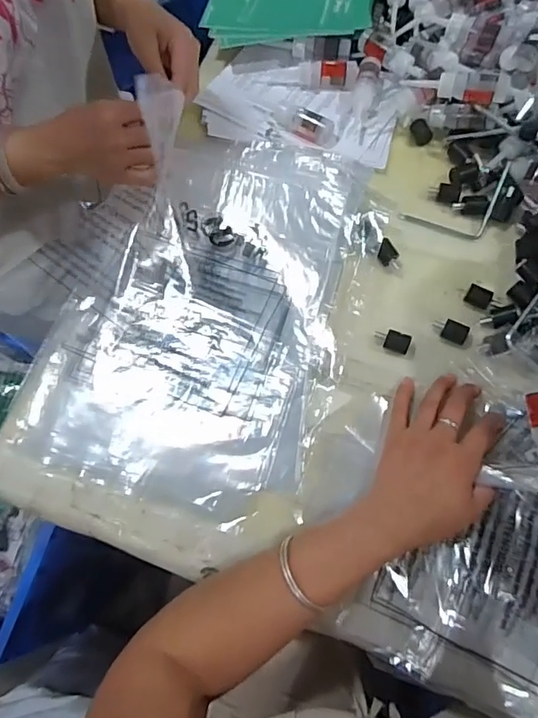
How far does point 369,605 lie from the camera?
0.420 m

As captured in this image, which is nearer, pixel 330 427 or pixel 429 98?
pixel 330 427

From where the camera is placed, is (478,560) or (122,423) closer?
(478,560)

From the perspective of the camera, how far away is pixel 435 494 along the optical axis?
414mm

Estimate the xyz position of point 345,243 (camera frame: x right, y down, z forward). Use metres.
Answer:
(0.077, -0.115, 0.499)

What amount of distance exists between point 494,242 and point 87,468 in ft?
1.546

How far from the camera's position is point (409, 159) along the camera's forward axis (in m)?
0.576

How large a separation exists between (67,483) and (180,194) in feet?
1.078

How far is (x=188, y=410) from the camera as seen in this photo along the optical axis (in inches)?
18.79

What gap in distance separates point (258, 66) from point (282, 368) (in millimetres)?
413

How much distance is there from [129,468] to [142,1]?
1.559ft

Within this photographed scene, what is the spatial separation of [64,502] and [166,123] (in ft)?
1.240

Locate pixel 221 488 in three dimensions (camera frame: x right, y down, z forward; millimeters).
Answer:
(-43, 118, 457)

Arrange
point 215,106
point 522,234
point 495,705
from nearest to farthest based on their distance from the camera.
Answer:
point 495,705, point 522,234, point 215,106

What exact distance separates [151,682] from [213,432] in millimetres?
202

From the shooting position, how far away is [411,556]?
426mm

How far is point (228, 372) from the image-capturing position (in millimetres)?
487

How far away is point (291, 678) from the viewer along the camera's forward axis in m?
0.498

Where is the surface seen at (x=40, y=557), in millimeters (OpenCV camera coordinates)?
(-345, 300, 754)

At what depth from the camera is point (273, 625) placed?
0.374m

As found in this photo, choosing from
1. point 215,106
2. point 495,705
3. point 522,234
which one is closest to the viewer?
point 495,705

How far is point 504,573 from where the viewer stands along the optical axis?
0.415 metres
